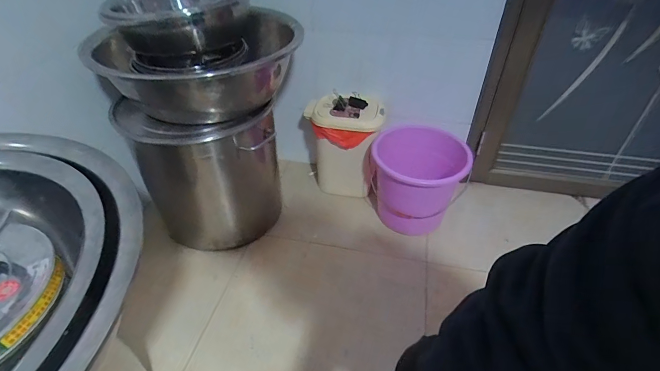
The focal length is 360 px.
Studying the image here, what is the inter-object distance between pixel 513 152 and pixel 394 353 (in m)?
0.870

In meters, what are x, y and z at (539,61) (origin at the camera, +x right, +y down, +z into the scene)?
(0.609, -0.360, 1.042)

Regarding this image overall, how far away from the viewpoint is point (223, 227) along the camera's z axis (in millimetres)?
1191

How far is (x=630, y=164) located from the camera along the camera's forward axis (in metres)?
1.247

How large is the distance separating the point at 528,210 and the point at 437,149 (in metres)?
0.450

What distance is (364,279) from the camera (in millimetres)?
1125

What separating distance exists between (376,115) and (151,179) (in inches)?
29.66

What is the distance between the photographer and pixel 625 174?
1.285m

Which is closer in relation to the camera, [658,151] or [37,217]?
[37,217]

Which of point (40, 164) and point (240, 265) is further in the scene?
point (240, 265)

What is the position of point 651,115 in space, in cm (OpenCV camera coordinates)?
(99.4, -21.8, 110.7)

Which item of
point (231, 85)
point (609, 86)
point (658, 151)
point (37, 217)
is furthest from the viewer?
point (658, 151)

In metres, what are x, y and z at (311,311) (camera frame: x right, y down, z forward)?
(-0.053, 0.368, 1.044)

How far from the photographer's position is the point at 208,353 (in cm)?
94.8

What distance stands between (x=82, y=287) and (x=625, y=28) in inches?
48.94

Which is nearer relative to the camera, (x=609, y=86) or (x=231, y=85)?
(x=231, y=85)

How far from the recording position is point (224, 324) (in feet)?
3.343

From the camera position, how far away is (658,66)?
39.15 inches

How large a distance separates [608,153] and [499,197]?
375 mm

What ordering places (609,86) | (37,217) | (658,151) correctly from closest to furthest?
(37,217), (609,86), (658,151)

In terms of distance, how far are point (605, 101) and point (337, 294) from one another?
1010mm

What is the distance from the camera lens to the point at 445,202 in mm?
1154

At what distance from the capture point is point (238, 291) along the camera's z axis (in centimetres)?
109.2
